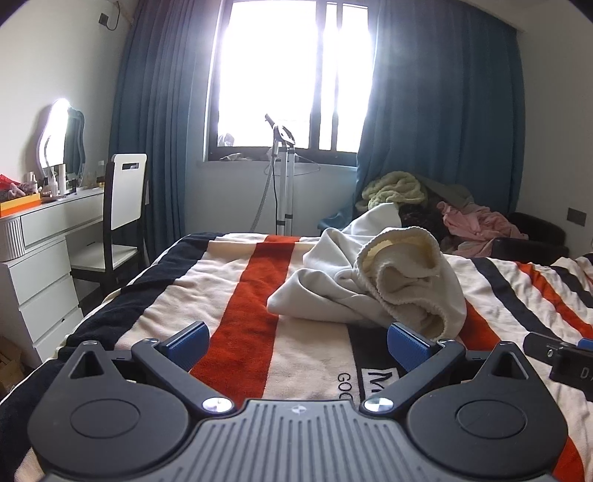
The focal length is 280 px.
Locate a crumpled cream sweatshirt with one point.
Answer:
(374, 285)

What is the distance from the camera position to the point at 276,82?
5.855 feet

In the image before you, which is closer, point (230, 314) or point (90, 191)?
point (230, 314)

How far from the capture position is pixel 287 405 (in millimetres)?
62

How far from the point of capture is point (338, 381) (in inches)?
12.88

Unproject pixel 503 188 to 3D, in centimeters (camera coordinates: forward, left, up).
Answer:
(182.9, -168.4, 59.8)

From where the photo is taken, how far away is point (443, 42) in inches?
56.53

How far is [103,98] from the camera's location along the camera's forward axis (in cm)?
133.3

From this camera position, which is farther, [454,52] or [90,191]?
[454,52]

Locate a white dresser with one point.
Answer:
(37, 259)

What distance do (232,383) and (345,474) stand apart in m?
0.305

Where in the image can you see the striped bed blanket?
(237, 296)

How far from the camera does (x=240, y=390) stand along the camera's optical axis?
0.300 m

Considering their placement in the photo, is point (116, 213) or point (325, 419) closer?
point (325, 419)

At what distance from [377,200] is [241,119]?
1164 mm

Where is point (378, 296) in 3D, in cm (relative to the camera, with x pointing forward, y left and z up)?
(43.8, -12.5, -5.8)

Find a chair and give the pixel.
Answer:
(122, 219)

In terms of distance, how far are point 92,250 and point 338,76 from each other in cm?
203.6

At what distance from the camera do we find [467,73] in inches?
60.22

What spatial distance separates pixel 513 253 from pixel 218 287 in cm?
148.5

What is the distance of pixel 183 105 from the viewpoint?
62.05 inches

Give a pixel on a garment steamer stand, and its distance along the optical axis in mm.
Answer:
(283, 178), 1752 mm
